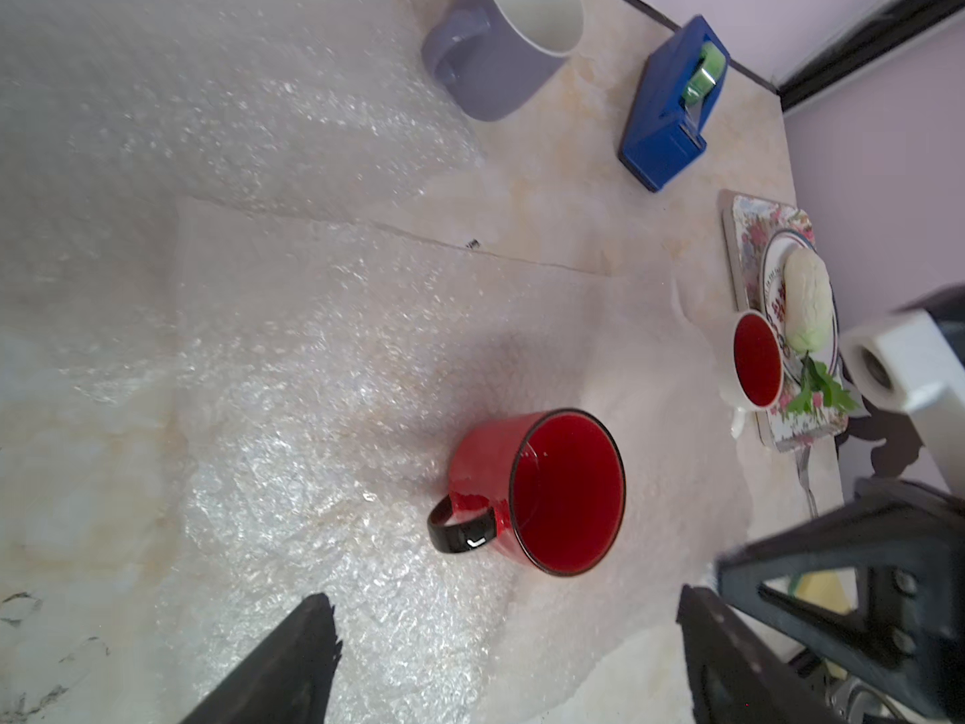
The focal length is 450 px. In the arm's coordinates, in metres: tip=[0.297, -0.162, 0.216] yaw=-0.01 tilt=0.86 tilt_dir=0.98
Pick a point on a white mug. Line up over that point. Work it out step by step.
White mug: at (756, 360)
Where the gripper would land: (315, 532)
Error right in the picture ≈ 0.373 m
Error up in the picture ≈ 0.130 m
Picture right, in the arm's axes = (cos(yaw), sin(yaw)) = (cos(-0.01), sin(-0.01)) = (1.000, -0.010)
Picture up, in the arm's axes = (-sin(yaw), cos(yaw)) = (0.010, 1.000)
Move = error right * picture right + error up * picture up = 0.373 * (1.000, -0.010) + 0.130 * (0.010, 1.000) = (0.374, 0.126) m
Target = tip + move = (0.297, -0.162) + (0.374, 0.126) = (0.671, -0.036) m
Length of the move = sqrt(0.374^2 + 0.126^2) = 0.395 m
Already lined up (within 0.02 m)? 0.395 >= 0.02, so no
